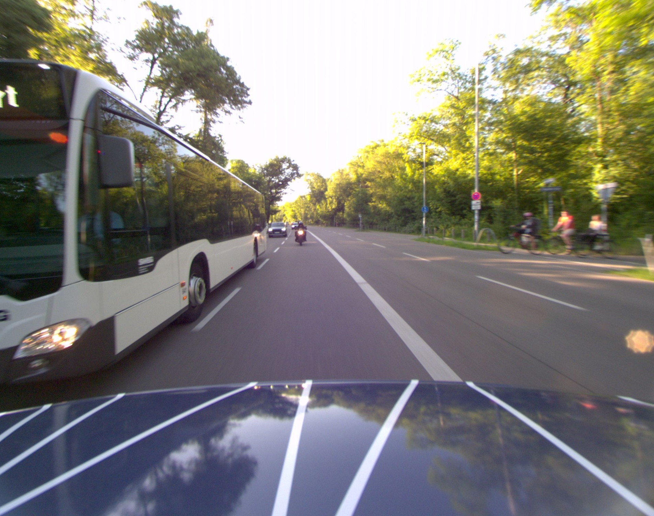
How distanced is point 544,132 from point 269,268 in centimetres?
1954

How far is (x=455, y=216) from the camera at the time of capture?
1201 inches

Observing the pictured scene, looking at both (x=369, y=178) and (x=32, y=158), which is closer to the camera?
(x=32, y=158)

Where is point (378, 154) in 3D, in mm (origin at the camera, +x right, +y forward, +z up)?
(8524, 51181, 17309)

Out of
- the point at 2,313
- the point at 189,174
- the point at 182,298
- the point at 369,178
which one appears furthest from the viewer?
the point at 369,178

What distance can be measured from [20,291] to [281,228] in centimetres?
3053

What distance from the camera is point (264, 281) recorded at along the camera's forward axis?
895 centimetres

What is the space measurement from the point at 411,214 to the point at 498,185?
9467mm

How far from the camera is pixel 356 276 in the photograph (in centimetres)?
907

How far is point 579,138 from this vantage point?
787 inches

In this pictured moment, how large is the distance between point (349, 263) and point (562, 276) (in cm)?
616

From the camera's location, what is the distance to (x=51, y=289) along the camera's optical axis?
2388 mm

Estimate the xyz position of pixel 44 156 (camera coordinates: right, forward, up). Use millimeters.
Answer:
(-2364, 2410, 843)

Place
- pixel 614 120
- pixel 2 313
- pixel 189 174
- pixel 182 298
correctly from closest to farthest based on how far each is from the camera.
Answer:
pixel 2 313 < pixel 182 298 < pixel 189 174 < pixel 614 120

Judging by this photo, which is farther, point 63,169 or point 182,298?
point 182,298

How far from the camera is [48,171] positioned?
2.47 meters

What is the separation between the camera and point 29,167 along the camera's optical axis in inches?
98.4

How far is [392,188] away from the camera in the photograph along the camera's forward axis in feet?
145

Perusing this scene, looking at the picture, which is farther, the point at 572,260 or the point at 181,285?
the point at 572,260

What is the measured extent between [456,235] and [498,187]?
7.78 metres

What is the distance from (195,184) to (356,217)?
6259 cm

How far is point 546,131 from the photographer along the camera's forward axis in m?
18.8

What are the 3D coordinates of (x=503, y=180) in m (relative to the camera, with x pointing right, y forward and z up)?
(16.27, 29.26, 7.20)
